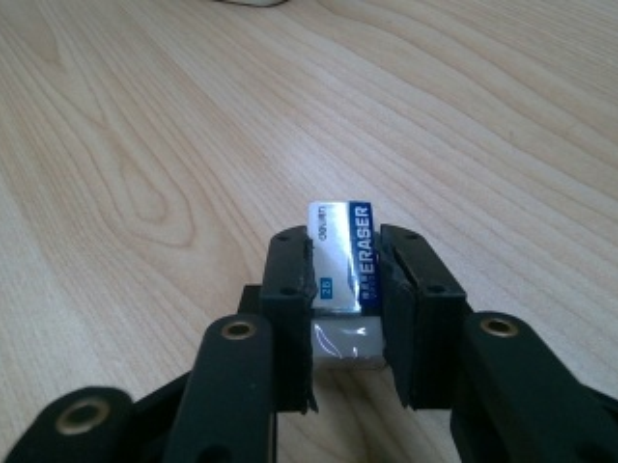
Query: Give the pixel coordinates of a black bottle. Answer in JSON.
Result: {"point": null}
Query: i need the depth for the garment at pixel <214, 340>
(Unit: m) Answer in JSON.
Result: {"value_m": null}
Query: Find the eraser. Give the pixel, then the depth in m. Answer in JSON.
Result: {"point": [344, 255], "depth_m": 0.090}
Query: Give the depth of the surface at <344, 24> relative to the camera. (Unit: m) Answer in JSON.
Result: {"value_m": 0.178}
